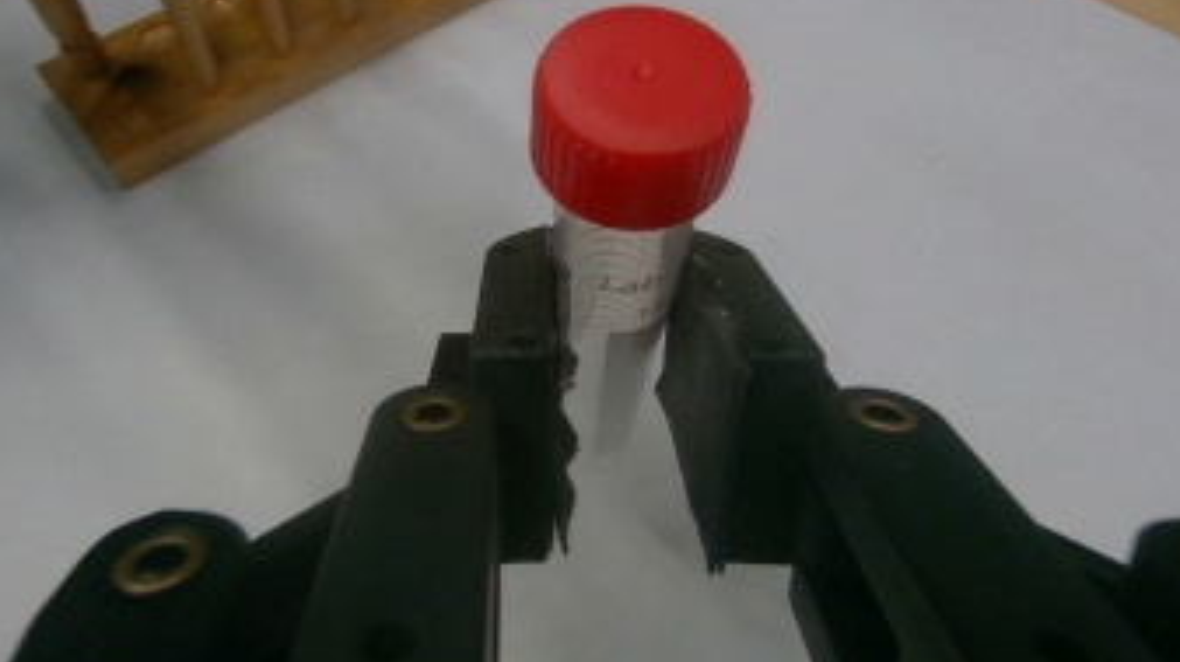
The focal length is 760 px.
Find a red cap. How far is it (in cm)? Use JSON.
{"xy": [639, 75], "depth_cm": 6.4}
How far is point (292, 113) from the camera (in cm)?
29.5
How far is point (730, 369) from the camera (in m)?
0.075
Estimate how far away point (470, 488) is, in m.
0.061
